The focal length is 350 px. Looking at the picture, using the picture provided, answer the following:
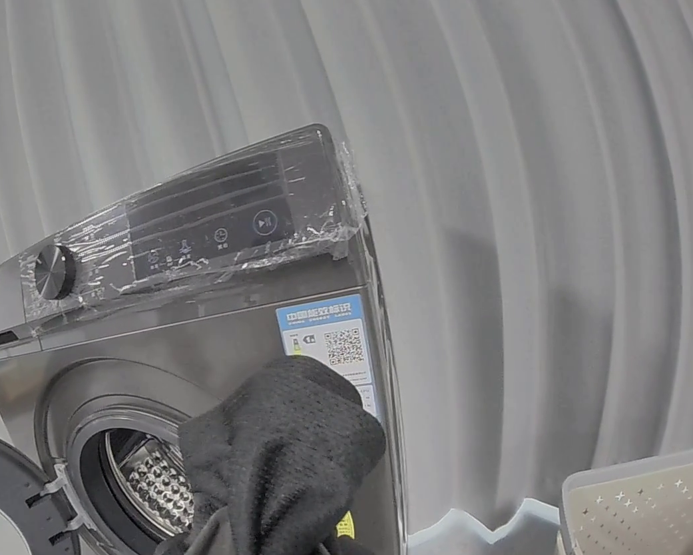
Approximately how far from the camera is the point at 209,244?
26.7cm

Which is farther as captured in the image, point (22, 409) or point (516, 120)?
point (516, 120)

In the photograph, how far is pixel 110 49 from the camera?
70.8 centimetres

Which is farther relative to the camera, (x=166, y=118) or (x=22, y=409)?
(x=166, y=118)

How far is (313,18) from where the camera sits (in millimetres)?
611

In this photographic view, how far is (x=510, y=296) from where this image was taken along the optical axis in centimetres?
67.3

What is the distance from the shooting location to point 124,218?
0.920 feet

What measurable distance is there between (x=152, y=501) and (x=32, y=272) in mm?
464

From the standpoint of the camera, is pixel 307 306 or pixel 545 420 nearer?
pixel 307 306

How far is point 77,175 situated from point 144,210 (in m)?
0.745

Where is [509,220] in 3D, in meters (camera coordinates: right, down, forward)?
(0.314, -0.113, 0.666)

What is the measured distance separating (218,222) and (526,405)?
763 millimetres

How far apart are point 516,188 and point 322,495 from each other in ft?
2.418

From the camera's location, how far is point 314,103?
701 millimetres

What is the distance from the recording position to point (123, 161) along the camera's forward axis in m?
0.762

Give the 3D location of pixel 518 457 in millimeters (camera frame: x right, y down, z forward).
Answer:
(429, 401, 743)

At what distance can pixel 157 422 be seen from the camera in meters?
0.313
